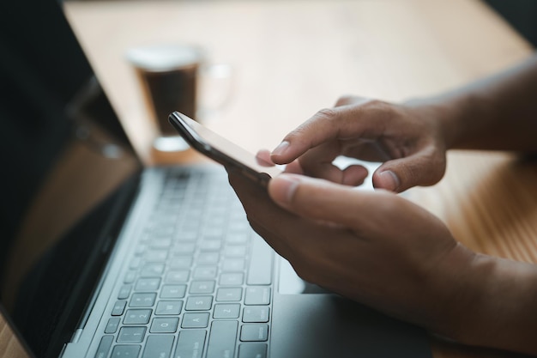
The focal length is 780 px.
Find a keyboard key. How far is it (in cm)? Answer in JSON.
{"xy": [260, 263], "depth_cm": 66.1}
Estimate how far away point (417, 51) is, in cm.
107.8
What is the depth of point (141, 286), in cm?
63.8
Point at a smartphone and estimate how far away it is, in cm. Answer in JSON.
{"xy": [222, 149], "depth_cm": 54.0}
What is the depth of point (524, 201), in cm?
73.2
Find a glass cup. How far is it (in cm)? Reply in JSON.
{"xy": [178, 86], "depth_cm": 81.7}
